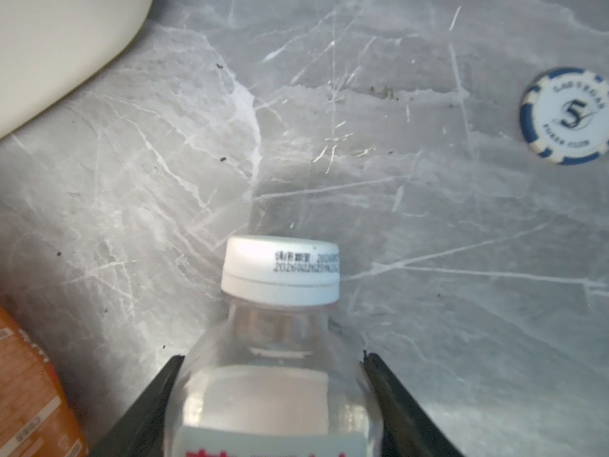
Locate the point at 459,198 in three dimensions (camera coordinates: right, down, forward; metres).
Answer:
(0.068, -0.013, 0.123)

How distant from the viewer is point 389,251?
4.73 inches

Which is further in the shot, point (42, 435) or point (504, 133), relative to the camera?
point (504, 133)

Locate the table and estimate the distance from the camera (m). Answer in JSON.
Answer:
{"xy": [433, 237], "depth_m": 0.122}

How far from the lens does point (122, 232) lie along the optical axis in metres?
0.111

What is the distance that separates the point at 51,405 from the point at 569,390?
0.209m

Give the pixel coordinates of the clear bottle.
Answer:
(266, 395)

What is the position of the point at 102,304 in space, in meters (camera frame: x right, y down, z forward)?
(-0.094, 0.033, 0.109)

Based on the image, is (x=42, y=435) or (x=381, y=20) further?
(x=381, y=20)

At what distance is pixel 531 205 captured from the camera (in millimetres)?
126

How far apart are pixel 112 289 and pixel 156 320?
2.4cm

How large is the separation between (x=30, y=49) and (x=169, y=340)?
125mm

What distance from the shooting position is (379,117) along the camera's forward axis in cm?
12.2

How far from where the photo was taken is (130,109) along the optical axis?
11.2 cm

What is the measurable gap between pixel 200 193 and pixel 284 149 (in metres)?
0.043

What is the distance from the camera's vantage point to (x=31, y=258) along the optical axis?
0.107 metres

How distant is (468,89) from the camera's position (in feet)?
0.410

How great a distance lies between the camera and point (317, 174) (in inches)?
4.67
